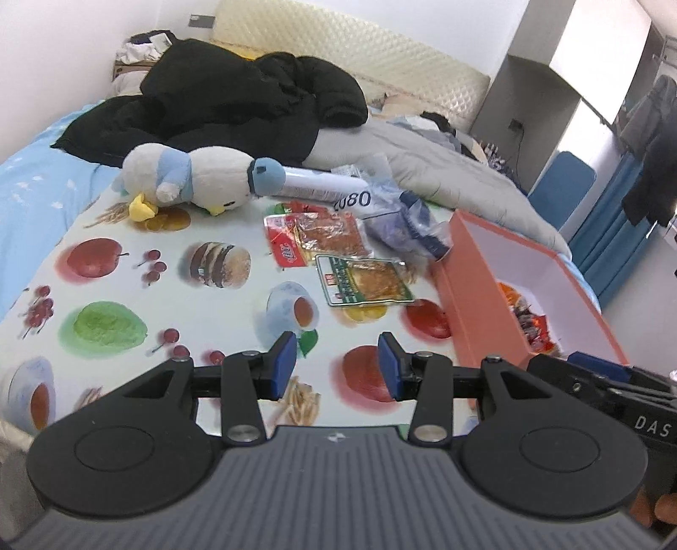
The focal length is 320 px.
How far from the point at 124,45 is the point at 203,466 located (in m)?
2.03

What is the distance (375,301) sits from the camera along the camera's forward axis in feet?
1.51

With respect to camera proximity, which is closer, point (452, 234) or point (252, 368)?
point (252, 368)

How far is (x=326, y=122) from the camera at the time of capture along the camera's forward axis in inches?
29.73

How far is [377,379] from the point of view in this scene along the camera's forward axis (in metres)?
0.35

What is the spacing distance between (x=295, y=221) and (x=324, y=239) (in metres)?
0.06

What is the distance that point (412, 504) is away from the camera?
0.04 metres

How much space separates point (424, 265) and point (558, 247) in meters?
0.68

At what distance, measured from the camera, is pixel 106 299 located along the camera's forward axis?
0.980 ft

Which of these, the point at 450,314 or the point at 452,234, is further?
the point at 452,234

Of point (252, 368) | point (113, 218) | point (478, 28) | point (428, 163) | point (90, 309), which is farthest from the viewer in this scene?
point (478, 28)

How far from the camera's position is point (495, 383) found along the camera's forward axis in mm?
80

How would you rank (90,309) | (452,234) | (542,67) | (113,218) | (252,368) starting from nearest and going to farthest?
1. (252,368)
2. (90,309)
3. (113,218)
4. (452,234)
5. (542,67)

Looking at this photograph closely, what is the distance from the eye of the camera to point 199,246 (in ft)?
1.41

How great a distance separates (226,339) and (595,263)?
8.369ft

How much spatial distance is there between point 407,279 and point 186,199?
385 millimetres

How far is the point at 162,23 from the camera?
1.36 m

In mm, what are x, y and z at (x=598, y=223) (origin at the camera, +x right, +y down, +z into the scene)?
(2033, -330, 1834)

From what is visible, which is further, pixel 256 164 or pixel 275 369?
pixel 256 164

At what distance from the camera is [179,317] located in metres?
0.33

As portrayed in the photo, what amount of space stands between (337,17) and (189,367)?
79.59 inches

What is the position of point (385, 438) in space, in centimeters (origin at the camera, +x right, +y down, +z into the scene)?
(1.0, 3.6, 5.9)

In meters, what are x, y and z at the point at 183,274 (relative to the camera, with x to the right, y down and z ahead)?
(-0.201, 0.011, 0.379)
